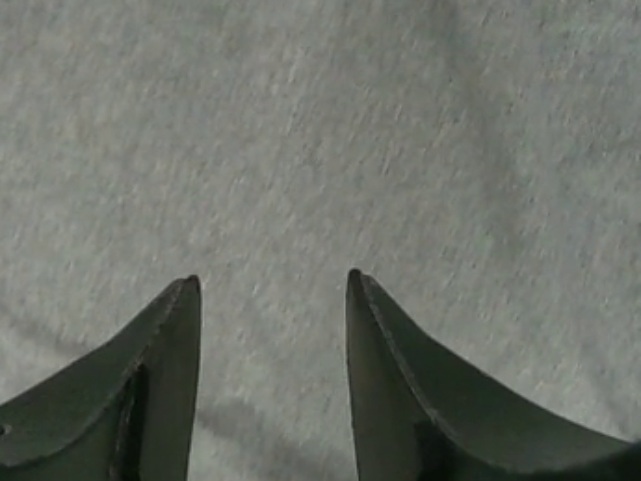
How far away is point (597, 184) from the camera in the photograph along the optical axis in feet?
0.917

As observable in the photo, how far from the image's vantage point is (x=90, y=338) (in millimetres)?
295

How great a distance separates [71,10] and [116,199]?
0.072 meters

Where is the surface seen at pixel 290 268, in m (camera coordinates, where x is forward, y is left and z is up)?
(0.287, 0.012, -0.011)

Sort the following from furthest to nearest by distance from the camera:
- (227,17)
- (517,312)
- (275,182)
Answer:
1. (517,312)
2. (275,182)
3. (227,17)

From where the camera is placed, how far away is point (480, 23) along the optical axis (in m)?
0.258

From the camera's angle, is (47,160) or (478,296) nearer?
(47,160)

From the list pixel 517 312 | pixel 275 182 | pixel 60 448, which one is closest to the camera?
pixel 60 448

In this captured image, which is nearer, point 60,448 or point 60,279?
point 60,448

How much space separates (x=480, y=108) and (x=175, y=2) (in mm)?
117

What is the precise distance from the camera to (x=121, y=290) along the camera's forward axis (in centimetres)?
28.8

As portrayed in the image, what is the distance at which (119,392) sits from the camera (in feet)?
0.284

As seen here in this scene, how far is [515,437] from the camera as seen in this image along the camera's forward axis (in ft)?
0.247

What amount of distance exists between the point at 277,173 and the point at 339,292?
0.054m

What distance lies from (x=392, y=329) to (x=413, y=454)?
0.037 m

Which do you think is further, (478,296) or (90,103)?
(478,296)

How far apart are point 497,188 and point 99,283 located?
6.27 inches

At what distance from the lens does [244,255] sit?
28.5 cm

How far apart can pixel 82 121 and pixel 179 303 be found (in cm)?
16.2

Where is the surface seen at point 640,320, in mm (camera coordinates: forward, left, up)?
(298, -127, -32)

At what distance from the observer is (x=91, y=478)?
6.6cm

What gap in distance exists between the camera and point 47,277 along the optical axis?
285mm

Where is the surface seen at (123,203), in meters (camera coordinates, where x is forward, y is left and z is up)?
(0.276, 0.076, 0.014)
